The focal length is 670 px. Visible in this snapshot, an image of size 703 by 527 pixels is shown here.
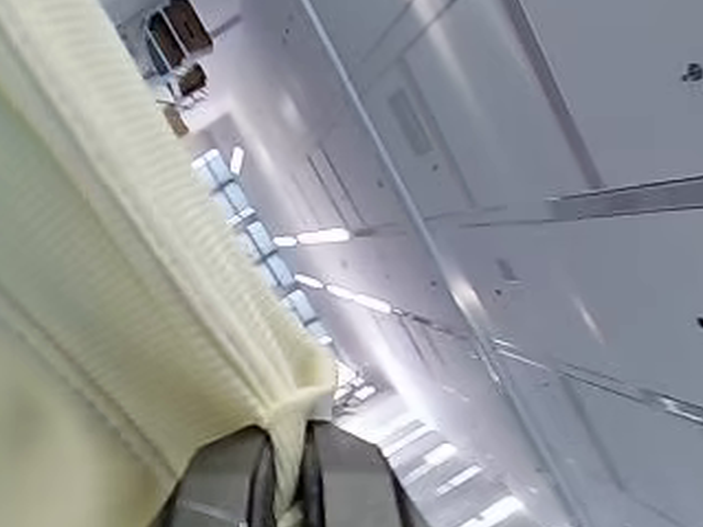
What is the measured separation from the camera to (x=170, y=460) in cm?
8.8

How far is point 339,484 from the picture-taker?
72 millimetres

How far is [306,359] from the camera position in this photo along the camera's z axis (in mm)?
85

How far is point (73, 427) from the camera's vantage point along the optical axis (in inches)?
3.74

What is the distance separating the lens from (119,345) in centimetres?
8.5

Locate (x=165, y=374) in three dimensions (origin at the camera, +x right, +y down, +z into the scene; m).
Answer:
(-0.024, 0.014, 0.084)

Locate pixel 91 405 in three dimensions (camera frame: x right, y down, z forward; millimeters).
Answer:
(-38, 20, 92)

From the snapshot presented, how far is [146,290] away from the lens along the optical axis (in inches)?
3.18

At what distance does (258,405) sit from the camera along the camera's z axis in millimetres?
79

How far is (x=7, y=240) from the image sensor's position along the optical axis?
0.276 ft

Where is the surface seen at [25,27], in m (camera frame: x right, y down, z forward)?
(-0.035, -0.025, 0.076)

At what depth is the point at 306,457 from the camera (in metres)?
0.077
